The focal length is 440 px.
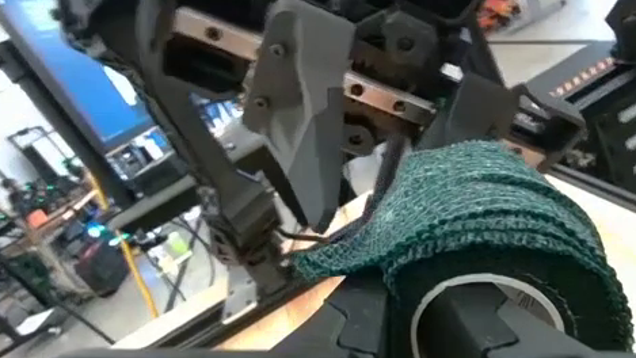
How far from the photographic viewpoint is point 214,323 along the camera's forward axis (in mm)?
594

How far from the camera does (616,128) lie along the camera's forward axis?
0.54 metres

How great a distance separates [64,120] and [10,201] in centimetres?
357.6

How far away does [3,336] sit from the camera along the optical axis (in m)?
4.08

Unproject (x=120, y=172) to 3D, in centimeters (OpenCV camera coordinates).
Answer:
(-42.8, -1.3, 100.6)

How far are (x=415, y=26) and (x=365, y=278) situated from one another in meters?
0.13

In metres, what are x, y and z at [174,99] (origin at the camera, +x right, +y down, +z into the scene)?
(-0.154, -0.086, 0.496)

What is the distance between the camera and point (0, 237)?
12.409 feet

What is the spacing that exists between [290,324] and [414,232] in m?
0.47

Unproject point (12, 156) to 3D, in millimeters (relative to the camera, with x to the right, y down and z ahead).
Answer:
(-2720, -198, 4232)

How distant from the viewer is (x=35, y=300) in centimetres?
387.2

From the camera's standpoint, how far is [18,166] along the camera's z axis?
4.25 metres

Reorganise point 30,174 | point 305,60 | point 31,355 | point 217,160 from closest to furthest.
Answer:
1. point 305,60
2. point 217,160
3. point 31,355
4. point 30,174

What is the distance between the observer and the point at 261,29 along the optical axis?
0.18m

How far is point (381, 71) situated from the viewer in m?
0.18

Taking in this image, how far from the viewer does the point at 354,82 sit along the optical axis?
18.2cm

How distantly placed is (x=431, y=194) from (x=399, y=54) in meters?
0.10

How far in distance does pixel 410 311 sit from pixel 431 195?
0.03 meters

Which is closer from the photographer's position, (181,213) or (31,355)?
(181,213)

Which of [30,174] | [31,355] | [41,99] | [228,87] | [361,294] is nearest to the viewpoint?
[361,294]

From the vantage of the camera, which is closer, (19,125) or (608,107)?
(608,107)

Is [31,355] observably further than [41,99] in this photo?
Yes

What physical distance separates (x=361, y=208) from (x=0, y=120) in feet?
15.21
